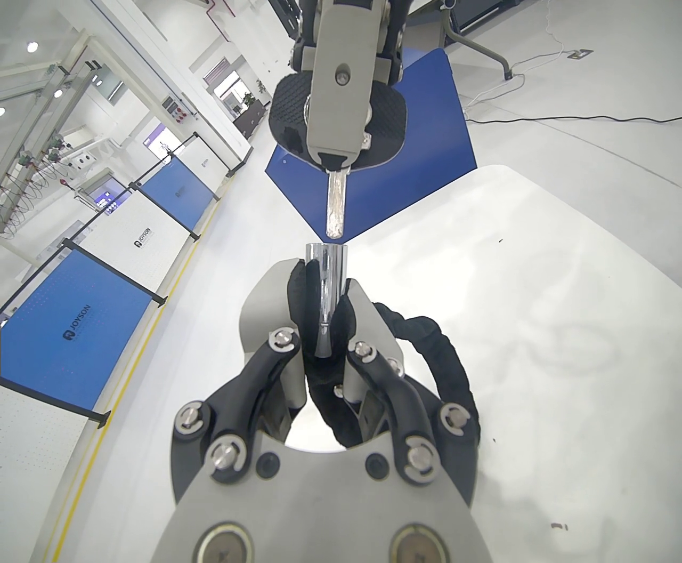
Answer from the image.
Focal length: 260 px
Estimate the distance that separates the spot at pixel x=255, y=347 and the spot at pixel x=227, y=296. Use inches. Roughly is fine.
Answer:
Close to 92 inches.
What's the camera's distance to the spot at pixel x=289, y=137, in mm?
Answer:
The spot at pixel x=289, y=137 sits about 108 millimeters away.
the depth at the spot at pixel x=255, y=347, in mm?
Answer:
The camera is 89 millimeters from the spot at pixel x=255, y=347.
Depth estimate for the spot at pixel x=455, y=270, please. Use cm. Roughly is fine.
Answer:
About 39 centimeters.
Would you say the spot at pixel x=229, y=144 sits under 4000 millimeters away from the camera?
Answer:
No.
